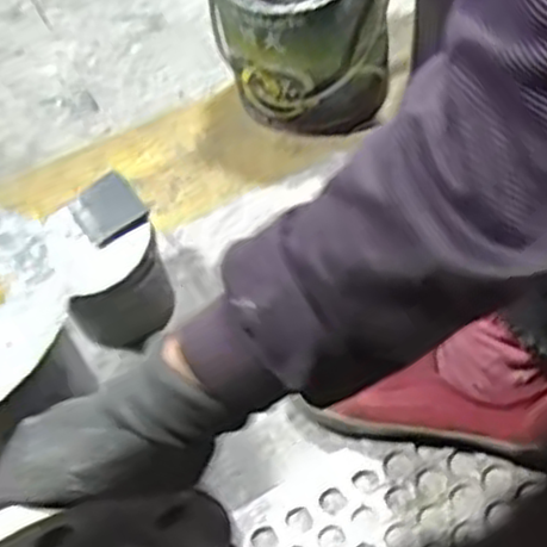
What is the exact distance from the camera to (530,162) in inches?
11.77

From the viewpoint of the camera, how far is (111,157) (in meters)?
0.873

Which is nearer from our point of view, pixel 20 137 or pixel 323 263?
pixel 323 263

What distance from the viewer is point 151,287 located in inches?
28.57

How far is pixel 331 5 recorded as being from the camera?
0.753 m

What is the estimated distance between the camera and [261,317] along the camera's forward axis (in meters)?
0.370

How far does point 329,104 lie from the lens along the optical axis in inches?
32.48

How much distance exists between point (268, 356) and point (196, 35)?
688 mm

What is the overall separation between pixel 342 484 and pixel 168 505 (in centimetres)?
19.7

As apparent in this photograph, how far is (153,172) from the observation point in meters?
0.858

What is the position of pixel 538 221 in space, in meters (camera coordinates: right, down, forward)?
(0.097, -0.019, 0.309)

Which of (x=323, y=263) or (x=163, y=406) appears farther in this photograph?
(x=163, y=406)

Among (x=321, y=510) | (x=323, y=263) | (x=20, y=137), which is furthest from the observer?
(x=20, y=137)

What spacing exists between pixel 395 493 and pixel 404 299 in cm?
31.4

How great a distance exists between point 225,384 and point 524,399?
9.99 inches

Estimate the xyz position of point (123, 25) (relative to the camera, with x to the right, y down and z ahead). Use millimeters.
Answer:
(-168, -281, 1003)

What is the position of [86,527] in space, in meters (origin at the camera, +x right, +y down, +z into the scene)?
(-0.088, 0.121, 0.437)

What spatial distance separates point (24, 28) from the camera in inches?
40.18

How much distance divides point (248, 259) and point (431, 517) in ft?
1.012

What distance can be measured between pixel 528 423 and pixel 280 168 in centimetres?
37.1

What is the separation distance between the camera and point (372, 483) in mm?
628

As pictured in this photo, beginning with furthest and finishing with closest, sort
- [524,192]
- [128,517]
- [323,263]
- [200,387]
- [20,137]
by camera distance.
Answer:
[20,137], [128,517], [200,387], [323,263], [524,192]

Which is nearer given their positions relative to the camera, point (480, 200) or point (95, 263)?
point (480, 200)
